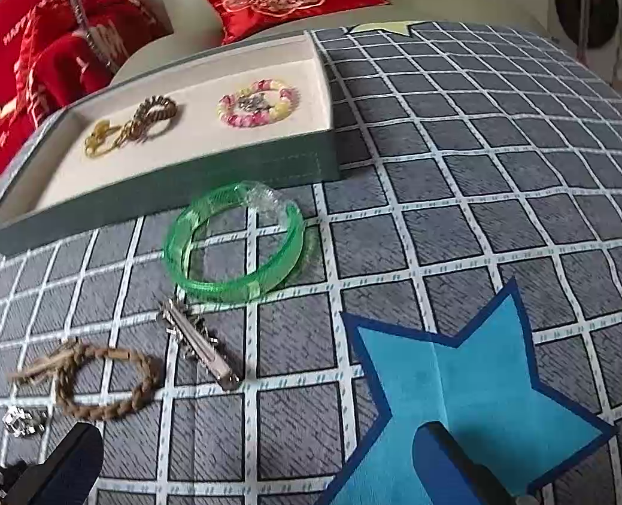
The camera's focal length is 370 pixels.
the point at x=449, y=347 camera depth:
142 mm
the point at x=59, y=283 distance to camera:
206 mm
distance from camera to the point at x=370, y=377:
140 mm
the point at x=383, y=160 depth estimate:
222 mm
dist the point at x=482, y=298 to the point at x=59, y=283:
251 mm
